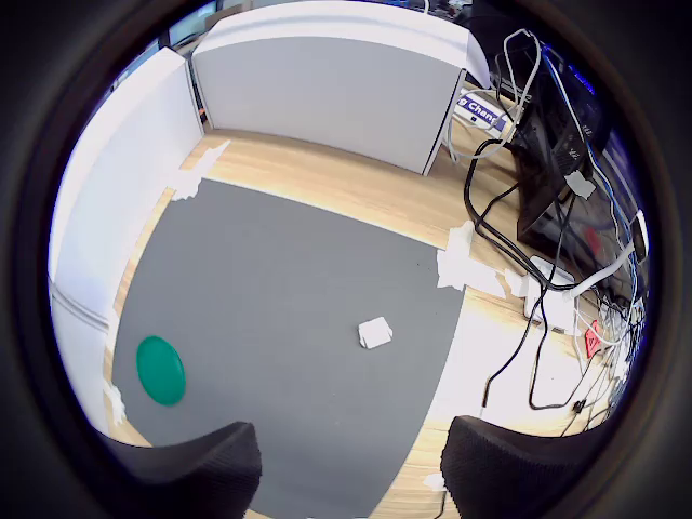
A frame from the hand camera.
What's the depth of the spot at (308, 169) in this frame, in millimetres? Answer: The distance from the camera to the spot at (308, 169) is 364 millimetres.
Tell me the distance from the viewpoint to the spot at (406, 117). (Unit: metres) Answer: Measured from the camera, the spot at (406, 117) is 0.285 metres away.
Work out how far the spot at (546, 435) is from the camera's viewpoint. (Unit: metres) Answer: The spot at (546, 435) has a depth from the camera of 0.238 metres.
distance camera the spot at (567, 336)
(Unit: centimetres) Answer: Along the camera's viewing axis, the spot at (567, 336) is 29.5 centimetres out.
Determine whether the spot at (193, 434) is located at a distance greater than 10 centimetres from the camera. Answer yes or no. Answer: Yes.
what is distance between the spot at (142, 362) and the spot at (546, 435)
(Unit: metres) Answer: The distance from the spot at (142, 362) to the spot at (546, 435) is 0.551 metres.
